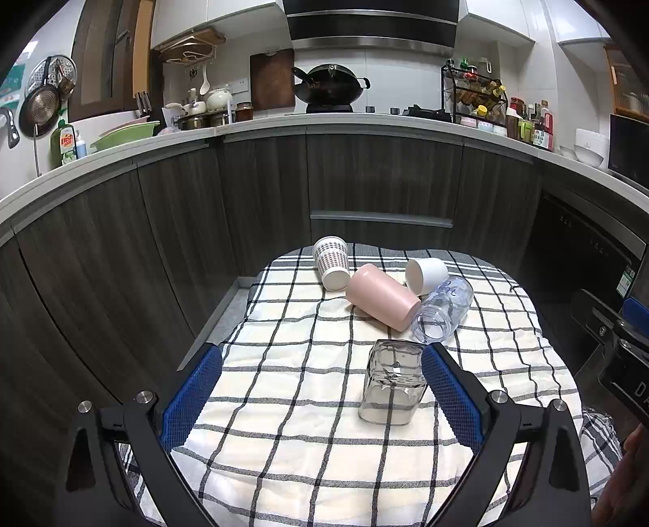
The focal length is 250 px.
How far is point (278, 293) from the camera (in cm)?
46.5
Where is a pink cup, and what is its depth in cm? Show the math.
Location: (377, 293)
Edges: (371, 315), (393, 279)
Span in pixels = √((393 - 371)² + (315 - 279)²) = 42 px
Physical span ≈ 6.6 cm
Distance from the camera = focal length · physical span / span in pixels = 250 · 6.6 / 42 = 39.3 cm
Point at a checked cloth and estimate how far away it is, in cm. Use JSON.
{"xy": [278, 449], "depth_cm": 22.3}
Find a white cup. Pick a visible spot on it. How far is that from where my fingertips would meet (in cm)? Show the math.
Where the fingertips would meet: pixel (321, 340), depth ≈ 13.1 cm
White cup: pixel (329, 249), depth ≈ 47.8 cm
Ahead = object depth - fingertip depth = 47.8 - 13.1 = 34.7 cm
Right of the fingertips ≈ 1.6 cm
Down from the fingertips ≈ -8.4 cm
Total distance = √(ahead² + right² + down²) = √(34.7² + 1.6² + (-8.4)²) = 35.7 cm
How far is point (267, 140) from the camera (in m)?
0.85
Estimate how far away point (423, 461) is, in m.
0.20
